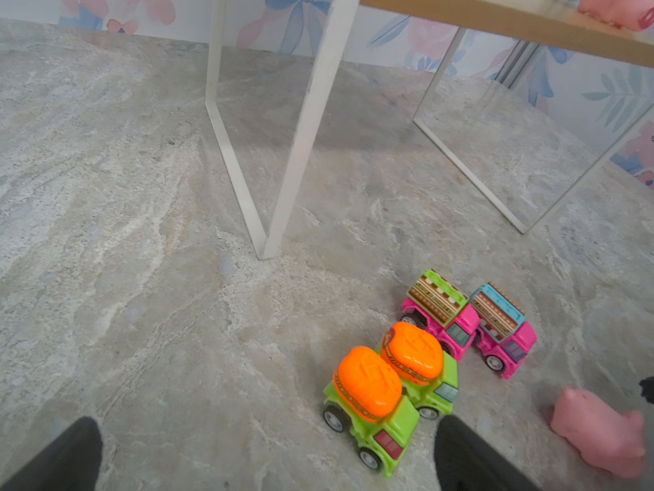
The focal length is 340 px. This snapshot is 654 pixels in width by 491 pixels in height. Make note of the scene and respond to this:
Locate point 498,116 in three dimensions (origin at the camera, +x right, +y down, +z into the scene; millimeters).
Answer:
(275, -201, 623)

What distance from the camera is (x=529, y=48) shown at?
0.78 meters

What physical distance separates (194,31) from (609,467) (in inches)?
22.70

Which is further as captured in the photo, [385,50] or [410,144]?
[385,50]

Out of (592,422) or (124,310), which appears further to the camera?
(592,422)

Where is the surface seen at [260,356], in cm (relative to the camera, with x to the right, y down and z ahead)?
(-4.0, 5.9, 19.6)

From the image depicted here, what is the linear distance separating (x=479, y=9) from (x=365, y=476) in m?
0.22

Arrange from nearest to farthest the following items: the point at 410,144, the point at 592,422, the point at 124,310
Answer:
the point at 124,310 → the point at 592,422 → the point at 410,144

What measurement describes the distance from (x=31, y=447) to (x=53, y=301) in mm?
68

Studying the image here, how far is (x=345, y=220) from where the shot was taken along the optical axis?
0.997 feet

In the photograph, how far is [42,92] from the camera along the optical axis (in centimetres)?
26.9

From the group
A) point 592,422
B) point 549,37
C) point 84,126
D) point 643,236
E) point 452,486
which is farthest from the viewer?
point 643,236

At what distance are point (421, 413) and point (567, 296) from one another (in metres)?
0.21

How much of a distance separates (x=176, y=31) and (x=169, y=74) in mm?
133

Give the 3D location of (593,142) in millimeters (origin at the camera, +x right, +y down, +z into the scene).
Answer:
(478, -179, 725)

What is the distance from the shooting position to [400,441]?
0.17m

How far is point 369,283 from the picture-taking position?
0.27m

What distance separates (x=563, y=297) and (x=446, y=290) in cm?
16.5

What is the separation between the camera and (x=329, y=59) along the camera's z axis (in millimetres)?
153

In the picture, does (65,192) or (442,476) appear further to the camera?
(65,192)

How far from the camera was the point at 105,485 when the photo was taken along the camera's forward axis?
0.436 feet

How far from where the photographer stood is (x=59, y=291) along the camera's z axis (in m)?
0.17

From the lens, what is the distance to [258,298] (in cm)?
22.0
